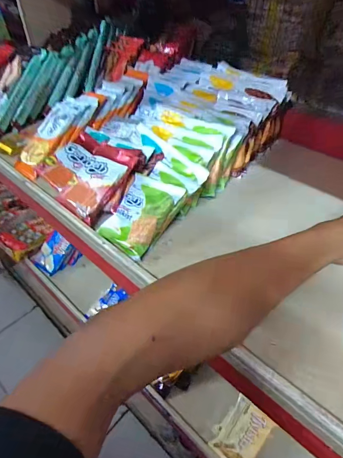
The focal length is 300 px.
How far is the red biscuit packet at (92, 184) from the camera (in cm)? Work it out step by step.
Endpoints: (141, 150), (82, 220)
True size ≈ 12.4 cm
Size in the image = √((141 - 82)² + (220 - 150)²) = 92 px
Depth = focal length · true size / size in the image = 300 · 12.4 / 92 = 40.4 cm
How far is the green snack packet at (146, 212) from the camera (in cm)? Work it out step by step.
Endpoints: (177, 186), (128, 256)
True size ≈ 10.5 cm
Size in the image = √((177 - 128)² + (256 - 186)²) = 85 px
Depth = focal length · true size / size in the image = 300 · 10.5 / 85 = 37.1 cm
